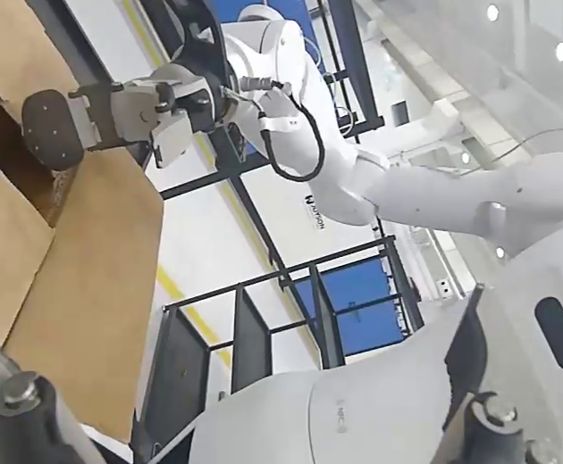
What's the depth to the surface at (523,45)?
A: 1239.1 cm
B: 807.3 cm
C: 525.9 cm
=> C
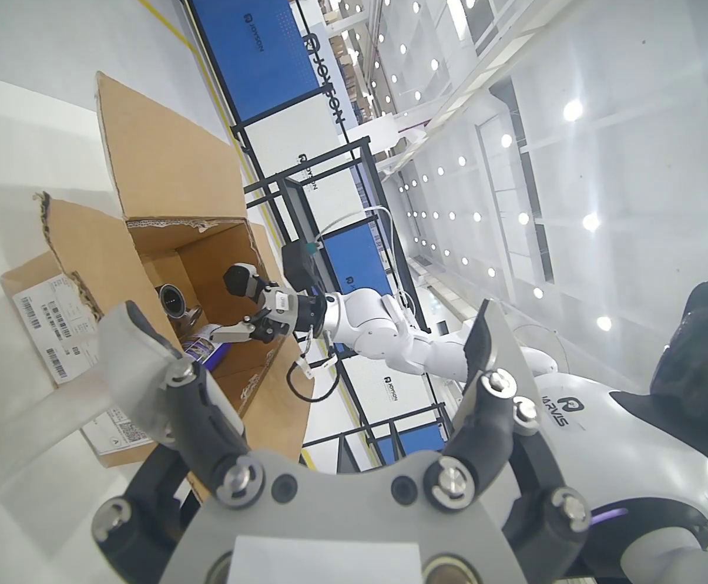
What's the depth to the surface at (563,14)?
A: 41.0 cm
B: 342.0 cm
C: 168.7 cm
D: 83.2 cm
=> B
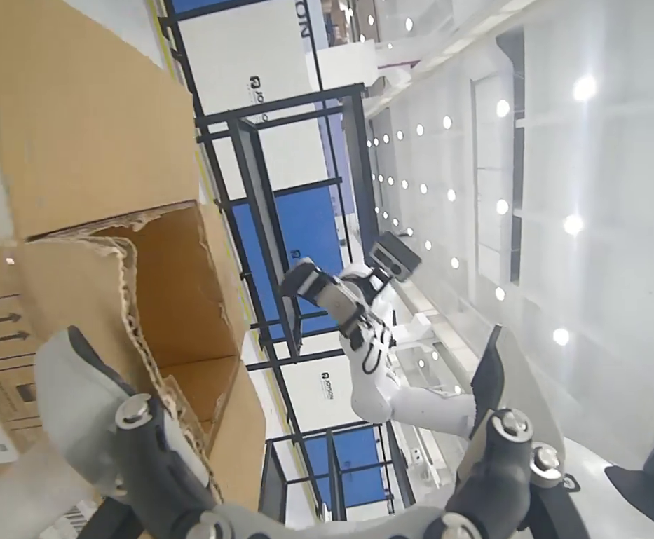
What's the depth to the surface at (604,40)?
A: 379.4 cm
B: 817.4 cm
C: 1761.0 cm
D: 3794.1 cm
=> A
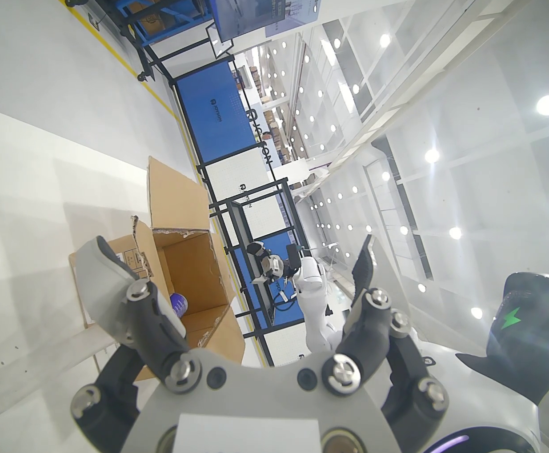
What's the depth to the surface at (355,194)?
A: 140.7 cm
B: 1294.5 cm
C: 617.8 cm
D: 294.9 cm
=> C
